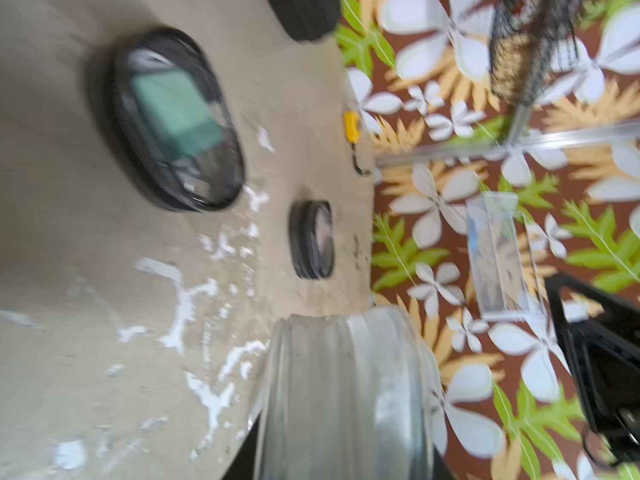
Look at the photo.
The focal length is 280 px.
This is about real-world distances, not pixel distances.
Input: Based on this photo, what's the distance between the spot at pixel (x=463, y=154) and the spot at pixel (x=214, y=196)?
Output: 841 mm.
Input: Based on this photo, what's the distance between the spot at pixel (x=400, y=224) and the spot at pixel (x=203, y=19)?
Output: 726 mm.
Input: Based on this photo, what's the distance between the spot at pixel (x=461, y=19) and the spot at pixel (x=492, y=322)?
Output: 629 mm.
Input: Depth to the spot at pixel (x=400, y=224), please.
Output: 866 mm.
